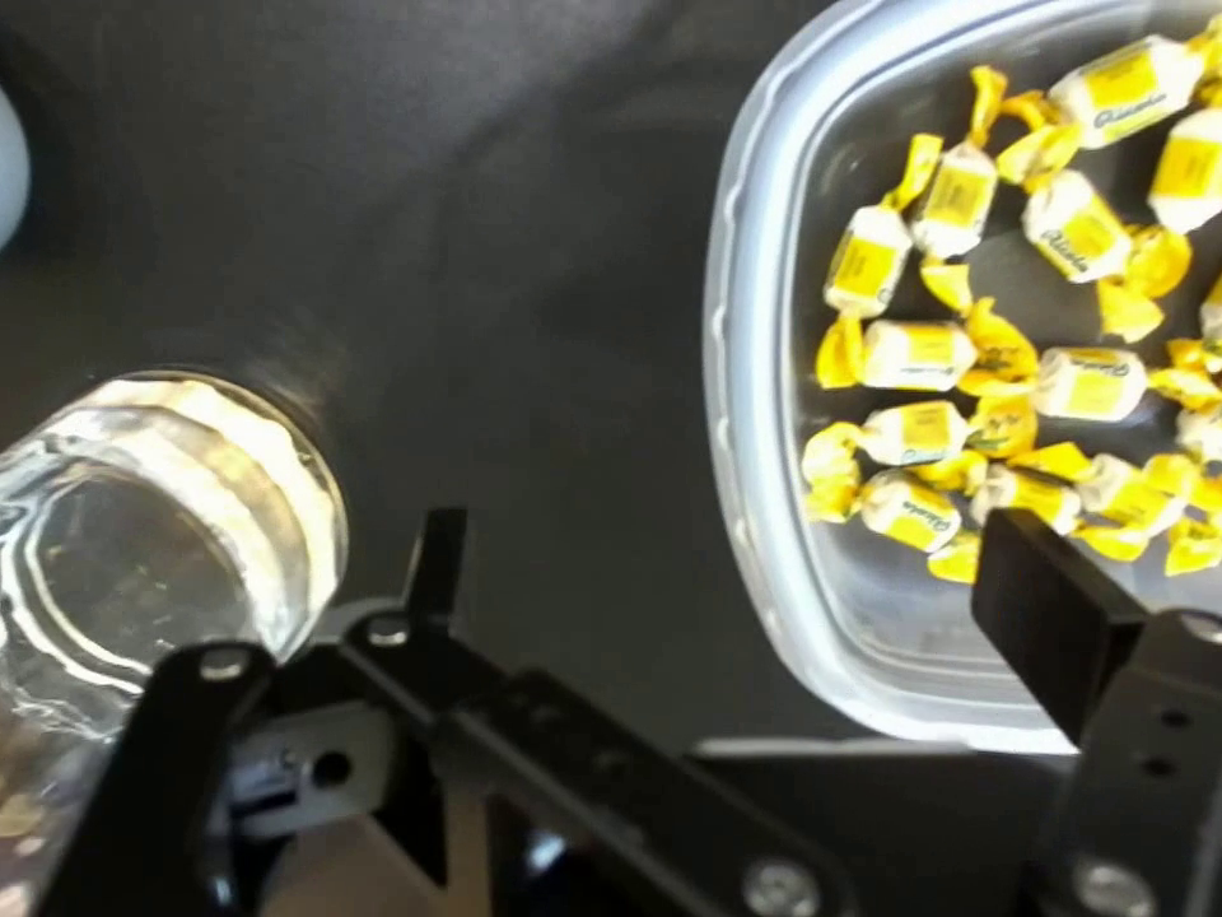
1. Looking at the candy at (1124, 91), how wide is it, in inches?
Something like 0.7 inches.
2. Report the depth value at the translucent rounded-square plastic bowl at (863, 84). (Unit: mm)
Close to 176 millimeters.
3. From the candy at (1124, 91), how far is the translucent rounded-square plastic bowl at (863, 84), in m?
Best guess: 0.067 meters.
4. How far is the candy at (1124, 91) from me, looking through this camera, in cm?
Approximately 19.9 centimeters.
